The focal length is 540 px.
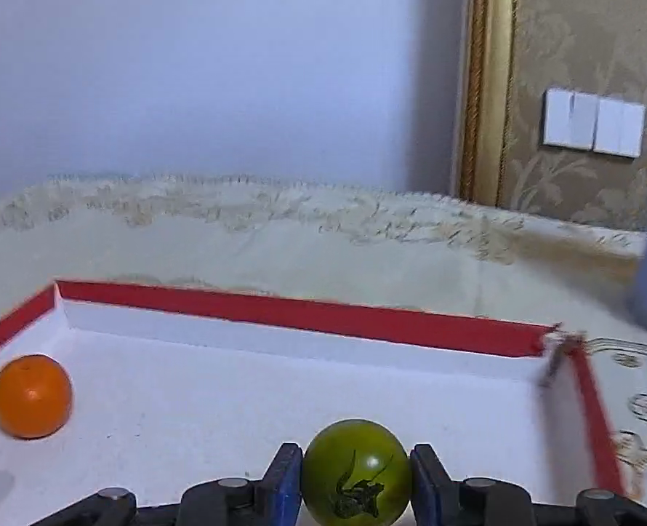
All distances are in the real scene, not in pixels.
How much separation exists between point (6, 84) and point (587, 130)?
1.110 metres

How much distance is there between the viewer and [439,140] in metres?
0.908

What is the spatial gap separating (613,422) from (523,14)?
694 millimetres

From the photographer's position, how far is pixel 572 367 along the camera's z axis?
248 mm

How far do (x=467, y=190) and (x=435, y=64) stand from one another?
0.745 ft

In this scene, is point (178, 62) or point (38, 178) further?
point (38, 178)

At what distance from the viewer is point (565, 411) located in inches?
9.16

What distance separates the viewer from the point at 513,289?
39.8cm

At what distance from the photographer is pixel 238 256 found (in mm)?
451

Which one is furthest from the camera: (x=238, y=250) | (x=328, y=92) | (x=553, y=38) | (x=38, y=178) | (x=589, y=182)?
(x=38, y=178)

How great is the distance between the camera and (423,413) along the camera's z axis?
254 millimetres

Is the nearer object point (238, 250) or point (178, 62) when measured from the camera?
point (238, 250)

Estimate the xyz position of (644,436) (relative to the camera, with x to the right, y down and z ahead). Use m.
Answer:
(0.165, 0.086, 0.234)

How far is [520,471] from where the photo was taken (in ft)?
0.704

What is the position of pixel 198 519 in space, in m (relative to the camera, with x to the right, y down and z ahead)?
(-0.021, 0.040, 0.079)

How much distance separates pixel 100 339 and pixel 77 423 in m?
0.085

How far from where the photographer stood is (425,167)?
0.929 m
